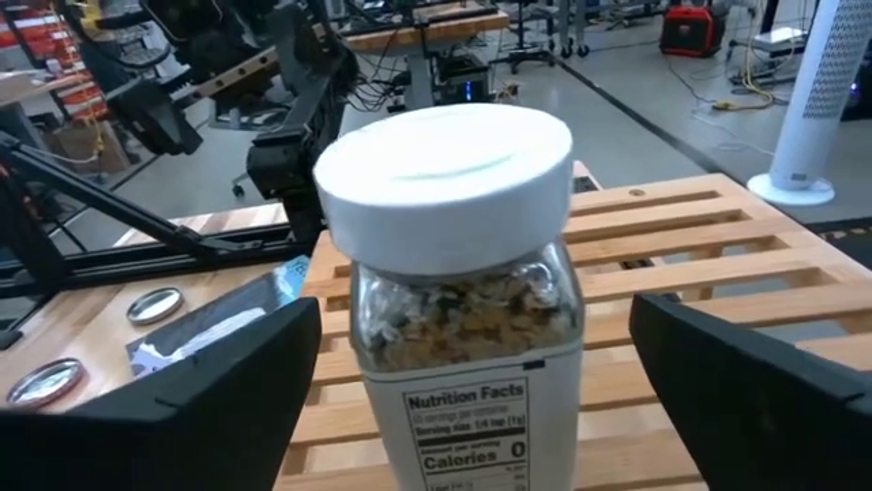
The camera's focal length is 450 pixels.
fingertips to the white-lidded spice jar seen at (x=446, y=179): 0.052 m
